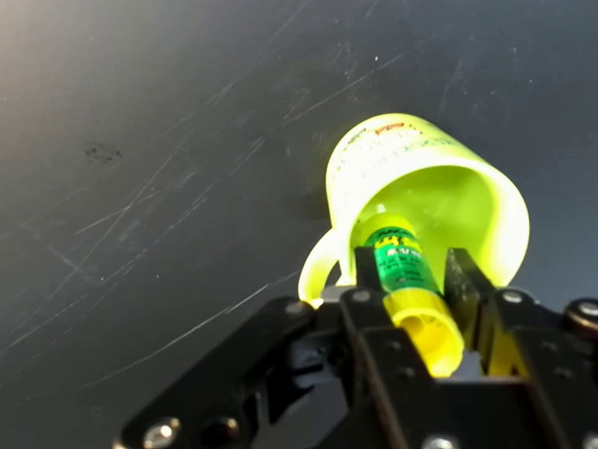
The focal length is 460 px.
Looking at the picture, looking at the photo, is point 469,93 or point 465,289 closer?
point 465,289

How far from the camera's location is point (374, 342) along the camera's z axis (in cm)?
9.8

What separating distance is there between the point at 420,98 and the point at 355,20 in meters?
0.058

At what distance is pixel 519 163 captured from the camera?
0.286 m

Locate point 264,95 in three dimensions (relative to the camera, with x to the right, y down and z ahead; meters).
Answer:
(-0.020, -0.074, 0.265)

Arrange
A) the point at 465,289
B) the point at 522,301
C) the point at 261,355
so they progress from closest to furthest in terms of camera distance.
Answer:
the point at 261,355
the point at 522,301
the point at 465,289

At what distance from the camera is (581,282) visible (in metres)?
0.329

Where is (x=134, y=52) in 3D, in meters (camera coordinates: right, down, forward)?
(-0.088, -0.093, 0.253)

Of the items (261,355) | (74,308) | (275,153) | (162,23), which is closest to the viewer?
(261,355)

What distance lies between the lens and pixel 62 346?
1.110 ft

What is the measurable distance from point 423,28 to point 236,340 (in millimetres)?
214

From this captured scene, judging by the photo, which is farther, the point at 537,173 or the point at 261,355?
the point at 537,173

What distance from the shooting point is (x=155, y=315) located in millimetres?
329

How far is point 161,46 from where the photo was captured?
25.3 centimetres

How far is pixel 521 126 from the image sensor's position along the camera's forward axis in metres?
0.276

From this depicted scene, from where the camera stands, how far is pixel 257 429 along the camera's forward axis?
0.325 ft

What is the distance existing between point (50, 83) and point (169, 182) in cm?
8.0

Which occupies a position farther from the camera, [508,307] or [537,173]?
[537,173]

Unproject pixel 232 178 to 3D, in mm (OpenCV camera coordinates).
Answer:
(-41, -28, 287)

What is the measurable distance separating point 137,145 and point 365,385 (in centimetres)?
22.3

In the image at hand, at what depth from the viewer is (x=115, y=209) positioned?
0.293 metres

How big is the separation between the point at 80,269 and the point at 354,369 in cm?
25.8

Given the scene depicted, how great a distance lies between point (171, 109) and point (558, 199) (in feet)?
0.836
